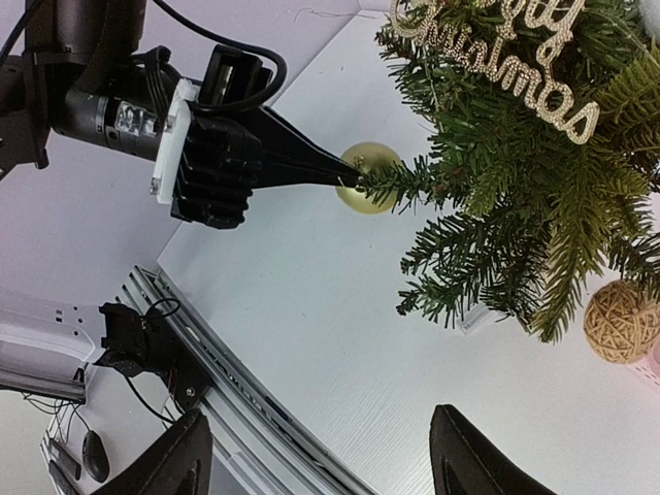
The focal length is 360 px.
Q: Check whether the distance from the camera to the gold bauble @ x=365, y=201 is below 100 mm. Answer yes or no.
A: no
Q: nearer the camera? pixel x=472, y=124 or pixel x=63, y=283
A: pixel x=472, y=124
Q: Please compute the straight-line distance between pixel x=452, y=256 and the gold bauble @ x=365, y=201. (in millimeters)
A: about 68 mm
